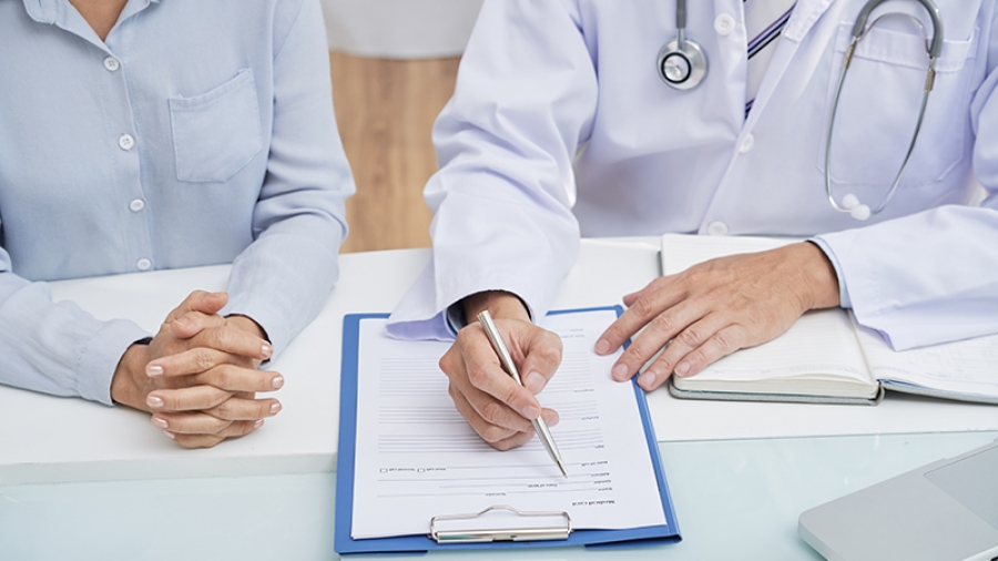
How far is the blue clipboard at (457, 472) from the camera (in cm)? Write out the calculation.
Edge pixels: (338, 428), (653, 428)
True size ~ 25.3 cm
Apparent size = 653 - 338 = 315 px
Focal length ~ 880 px
Distance = focal length * true size / apparent size = 880 * 25.3 / 315 = 70.7 cm
